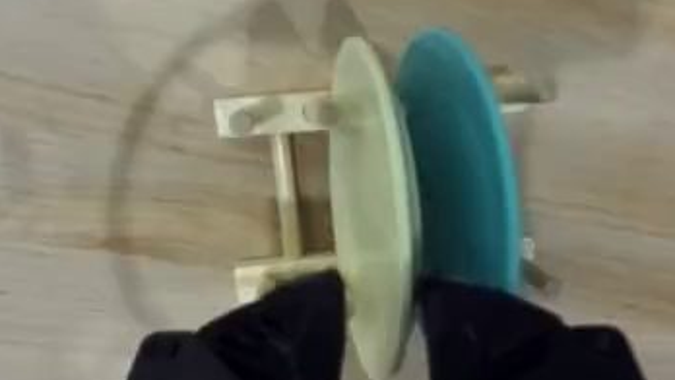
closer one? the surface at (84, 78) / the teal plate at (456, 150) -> teal plate at (456, 150)
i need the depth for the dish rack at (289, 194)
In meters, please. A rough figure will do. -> 0.29
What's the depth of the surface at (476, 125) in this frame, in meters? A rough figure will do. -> 0.20
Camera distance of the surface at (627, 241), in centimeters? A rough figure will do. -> 32
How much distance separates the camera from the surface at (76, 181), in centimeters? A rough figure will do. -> 30
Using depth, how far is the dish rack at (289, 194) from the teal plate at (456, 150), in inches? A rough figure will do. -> 4
